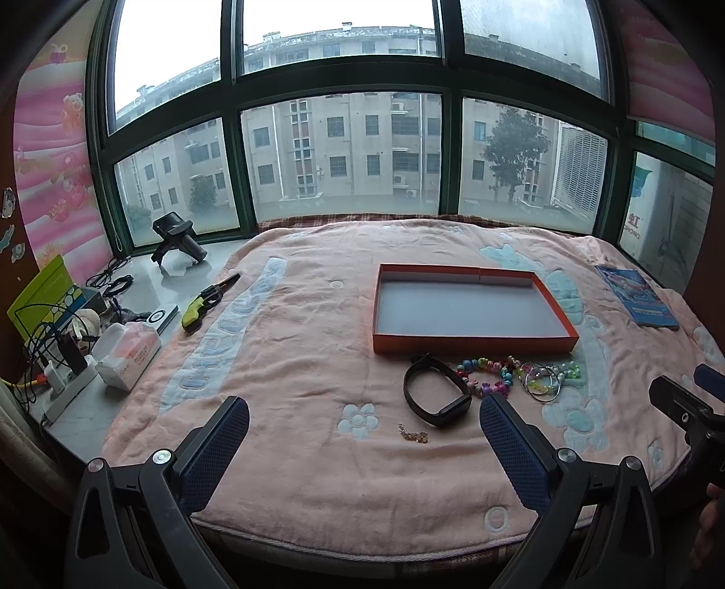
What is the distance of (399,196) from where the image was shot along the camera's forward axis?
74.4 cm

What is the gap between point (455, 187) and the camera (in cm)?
68.9

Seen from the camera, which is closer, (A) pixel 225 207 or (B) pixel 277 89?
(B) pixel 277 89

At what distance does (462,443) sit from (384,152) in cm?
71.3

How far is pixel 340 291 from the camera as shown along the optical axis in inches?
18.65

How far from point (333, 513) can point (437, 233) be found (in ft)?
2.104

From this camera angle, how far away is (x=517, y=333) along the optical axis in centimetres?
36.6

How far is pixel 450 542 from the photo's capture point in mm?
163

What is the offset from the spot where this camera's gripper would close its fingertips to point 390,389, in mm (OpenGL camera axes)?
(31, -49, -175)

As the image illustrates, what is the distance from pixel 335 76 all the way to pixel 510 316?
678 mm

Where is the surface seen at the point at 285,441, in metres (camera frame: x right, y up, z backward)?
(-0.078, -0.127, -0.254)

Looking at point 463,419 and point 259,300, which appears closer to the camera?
point 463,419

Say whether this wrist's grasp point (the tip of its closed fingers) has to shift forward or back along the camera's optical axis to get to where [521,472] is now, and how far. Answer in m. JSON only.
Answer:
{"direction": "back", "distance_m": 0.063}

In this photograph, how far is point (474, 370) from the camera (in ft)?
1.047

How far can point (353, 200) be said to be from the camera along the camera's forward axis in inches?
29.89

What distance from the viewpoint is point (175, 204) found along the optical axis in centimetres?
74.6

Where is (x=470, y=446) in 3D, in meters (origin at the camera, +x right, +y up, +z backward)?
(0.104, -0.128, -0.237)

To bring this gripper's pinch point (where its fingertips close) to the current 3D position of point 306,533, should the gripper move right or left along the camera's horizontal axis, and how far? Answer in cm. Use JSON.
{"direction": "left", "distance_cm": 4.8}

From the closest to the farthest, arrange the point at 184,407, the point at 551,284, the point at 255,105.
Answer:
1. the point at 184,407
2. the point at 551,284
3. the point at 255,105

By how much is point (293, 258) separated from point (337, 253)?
97 millimetres

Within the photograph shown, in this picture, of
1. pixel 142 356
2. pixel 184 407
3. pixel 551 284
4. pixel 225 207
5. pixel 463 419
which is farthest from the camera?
pixel 225 207

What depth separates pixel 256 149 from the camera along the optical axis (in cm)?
65.8

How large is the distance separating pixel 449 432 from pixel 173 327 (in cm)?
50.1

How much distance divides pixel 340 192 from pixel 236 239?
35.3 centimetres

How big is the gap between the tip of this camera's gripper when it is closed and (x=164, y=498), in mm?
100

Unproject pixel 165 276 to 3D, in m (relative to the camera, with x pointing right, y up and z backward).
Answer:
(-0.562, 0.110, -0.640)

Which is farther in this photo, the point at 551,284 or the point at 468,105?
the point at 468,105
